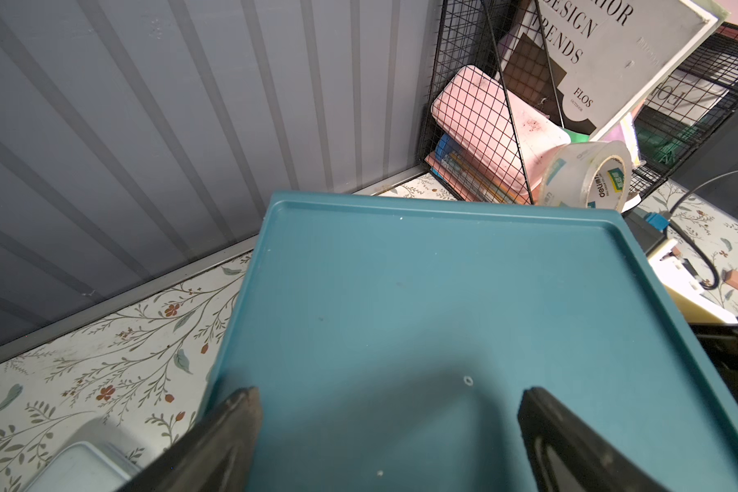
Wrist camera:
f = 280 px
Q: Approach-axis distance from fingertips to the white book at (617,43), please.
A: 11.0 inches
Q: Determine the lateral and vertical displacement of the end effector required to align it with the white book at (617,43) in the end effector's frame.
A: Right: 9.5 inches / up: 5.3 inches
